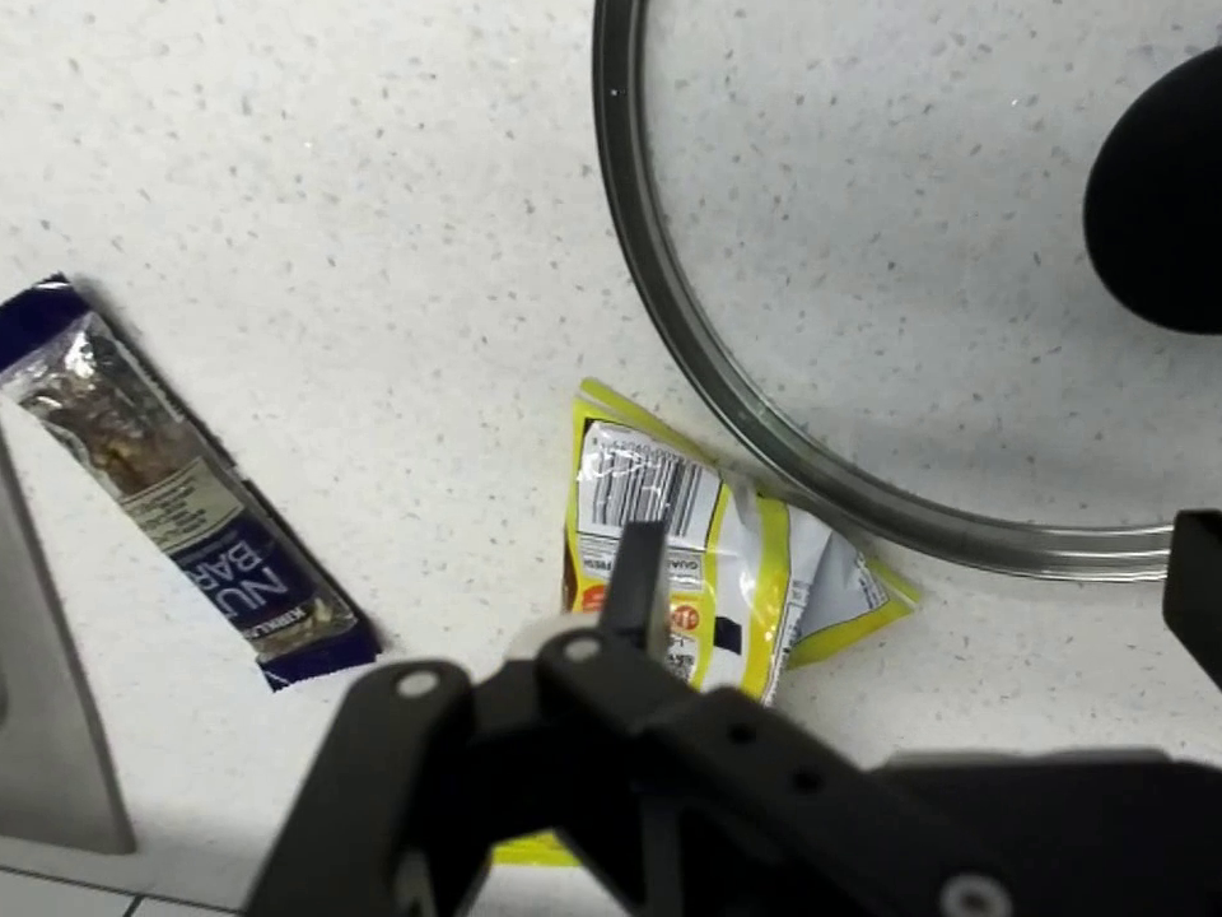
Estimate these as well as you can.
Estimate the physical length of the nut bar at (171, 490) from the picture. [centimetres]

16.5 cm

